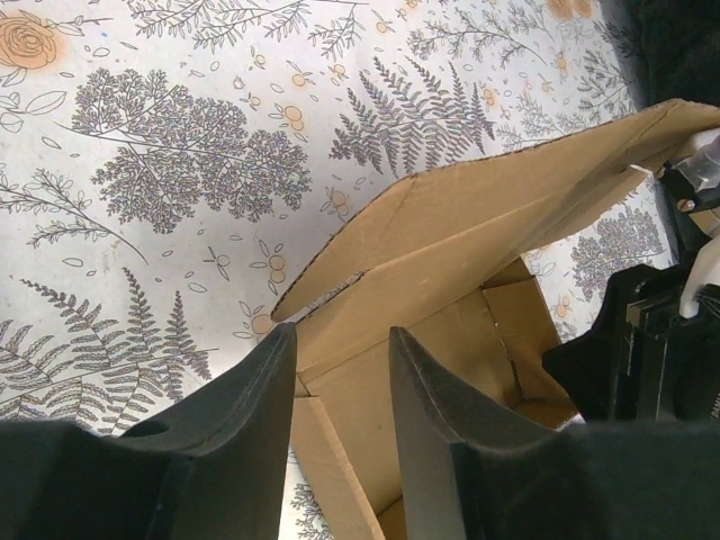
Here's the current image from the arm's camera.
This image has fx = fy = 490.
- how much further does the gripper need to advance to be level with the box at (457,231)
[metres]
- Around 0.038 metres to go.
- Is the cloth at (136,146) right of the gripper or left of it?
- Should be left.
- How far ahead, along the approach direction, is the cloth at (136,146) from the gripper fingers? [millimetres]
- About 133 millimetres along the axis.
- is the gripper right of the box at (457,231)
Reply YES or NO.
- NO.
